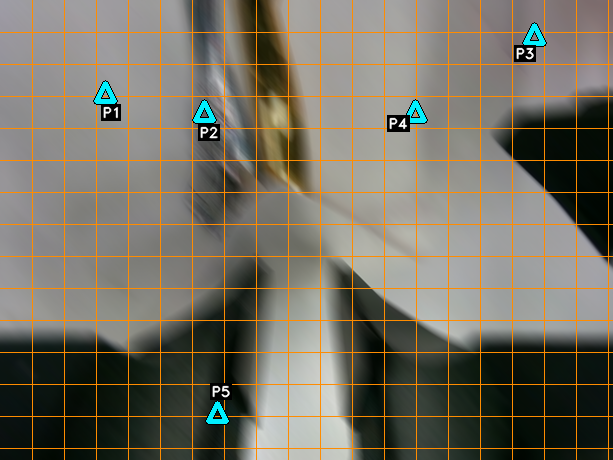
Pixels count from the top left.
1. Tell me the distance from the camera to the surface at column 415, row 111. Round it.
Somewhere near 17 centimetres.
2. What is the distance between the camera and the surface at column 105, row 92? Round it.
I'd say 12 centimetres.
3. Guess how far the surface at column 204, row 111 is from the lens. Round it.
About 13 centimetres.
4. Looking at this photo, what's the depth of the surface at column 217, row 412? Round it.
The depth is 7 centimetres.
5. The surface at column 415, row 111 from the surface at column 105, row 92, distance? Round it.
Just about 12 centimetres.
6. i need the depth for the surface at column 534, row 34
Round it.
That's 19 centimetres.
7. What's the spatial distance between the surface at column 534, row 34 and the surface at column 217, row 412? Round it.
Estimated: 22 centimetres.
